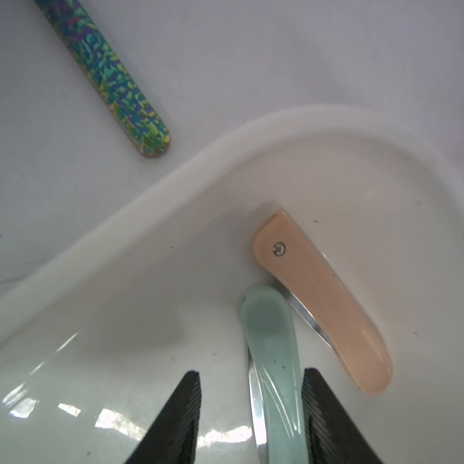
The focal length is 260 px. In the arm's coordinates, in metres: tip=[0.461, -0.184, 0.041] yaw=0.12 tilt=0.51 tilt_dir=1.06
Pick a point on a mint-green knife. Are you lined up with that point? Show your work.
Mint-green knife: at (275, 362)
Spot straight below the gripper: (225, 352)
Offset right in the picture ≈ 0.020 m
Offset up in the picture ≈ -0.003 m
Picture right, in the arm's axes = (cos(yaw), sin(yaw)) = (cos(0.12), sin(0.12)) = (0.993, 0.120)
Picture up, in the arm's axes = (-sin(yaw), cos(yaw)) = (-0.120, 0.993)
Move = offset right × picture right + offset up × picture up = 0.020 × (0.993, 0.120) + (-0.003) × (-0.120, 0.993) = (0.020, -0.001) m
Target = tip + move = (0.461, -0.184) + (0.020, -0.001) = (0.481, -0.185) m
Length of the move = √(0.020² + (-0.001)²) = 0.02002 m
Lined up (within 0.02 m)? 0.02002 ≥ 0.02, so no
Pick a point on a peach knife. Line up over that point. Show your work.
Peach knife: at (319, 306)
Spot straight below the gripper: (225, 352)
Offset right in the picture ≈ 0.042 m
Offset up in the picture ≈ 0.017 m
Picture right, in the arm's axes = (cos(yaw), sin(yaw)) = (cos(0.12), sin(0.12)) = (0.993, 0.120)
Picture up, in the arm's axes = (-sin(yaw), cos(yaw)) = (-0.120, 0.993)
Move = offset right × picture right + offset up × picture up = 0.042 × (0.993, 0.120) + 0.017 × (-0.120, 0.993) = (0.040, 0.022) m
Target = tip + move = (0.461, -0.184) + (0.040, 0.022) = (0.501, -0.162) m
Length of the move = √(0.040² + 0.022²) = 0.046 m
Lined up before the move (within 0.02 m)? 0.046 ≥ 0.02, so no
